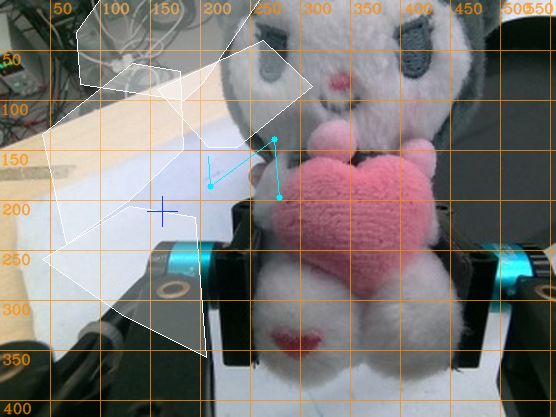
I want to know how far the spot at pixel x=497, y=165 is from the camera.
About 25.3 centimeters
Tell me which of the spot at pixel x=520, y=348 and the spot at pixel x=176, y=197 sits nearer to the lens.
The spot at pixel x=520, y=348
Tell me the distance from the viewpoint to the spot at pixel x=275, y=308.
About 5.7 centimeters
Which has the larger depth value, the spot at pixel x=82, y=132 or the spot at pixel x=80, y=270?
The spot at pixel x=82, y=132
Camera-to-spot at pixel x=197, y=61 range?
About 128.3 centimeters
